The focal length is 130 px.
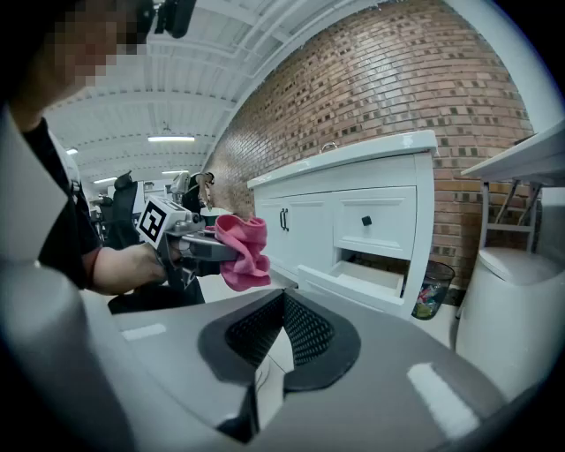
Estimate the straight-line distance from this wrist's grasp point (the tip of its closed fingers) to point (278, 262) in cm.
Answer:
79.4

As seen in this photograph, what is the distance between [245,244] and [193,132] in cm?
496.2

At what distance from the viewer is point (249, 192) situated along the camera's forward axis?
206.2cm

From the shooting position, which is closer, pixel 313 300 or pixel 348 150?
pixel 313 300

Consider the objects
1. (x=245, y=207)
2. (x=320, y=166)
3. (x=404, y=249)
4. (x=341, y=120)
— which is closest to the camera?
(x=404, y=249)

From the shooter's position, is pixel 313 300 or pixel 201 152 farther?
pixel 201 152

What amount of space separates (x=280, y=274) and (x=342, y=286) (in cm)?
84.1

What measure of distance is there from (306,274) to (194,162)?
6716 millimetres

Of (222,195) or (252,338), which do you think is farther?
(222,195)

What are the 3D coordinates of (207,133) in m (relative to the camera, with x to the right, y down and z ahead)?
(-2.408, -2.878, 3.353)

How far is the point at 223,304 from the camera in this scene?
0.073m

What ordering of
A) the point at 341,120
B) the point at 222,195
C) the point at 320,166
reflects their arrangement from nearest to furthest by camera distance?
the point at 320,166 → the point at 341,120 → the point at 222,195

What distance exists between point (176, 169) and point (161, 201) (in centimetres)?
712.4

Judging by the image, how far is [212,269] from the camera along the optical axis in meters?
0.241

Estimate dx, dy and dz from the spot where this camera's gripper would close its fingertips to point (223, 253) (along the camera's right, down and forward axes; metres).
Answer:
(-0.086, -0.009, 0.086)

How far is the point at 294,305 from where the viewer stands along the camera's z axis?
0.284 ft

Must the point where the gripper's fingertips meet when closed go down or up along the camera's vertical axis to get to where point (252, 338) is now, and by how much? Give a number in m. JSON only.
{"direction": "down", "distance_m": 0.018}

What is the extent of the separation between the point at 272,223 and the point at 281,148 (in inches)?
38.06

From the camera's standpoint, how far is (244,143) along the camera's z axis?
6.645 ft

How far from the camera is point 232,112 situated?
7.662 ft

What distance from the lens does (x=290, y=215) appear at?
71.5 centimetres

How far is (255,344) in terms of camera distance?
70 mm

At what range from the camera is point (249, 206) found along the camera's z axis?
212.8 centimetres

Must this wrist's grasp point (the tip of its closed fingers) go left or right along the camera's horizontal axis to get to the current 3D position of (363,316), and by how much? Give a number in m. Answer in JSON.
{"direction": "right", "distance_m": 0.052}

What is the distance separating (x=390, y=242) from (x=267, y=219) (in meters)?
0.707

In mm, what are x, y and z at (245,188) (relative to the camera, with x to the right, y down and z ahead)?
(-637, -620, 2147)

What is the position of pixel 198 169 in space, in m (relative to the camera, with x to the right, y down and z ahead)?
(-3.957, -2.606, 5.275)
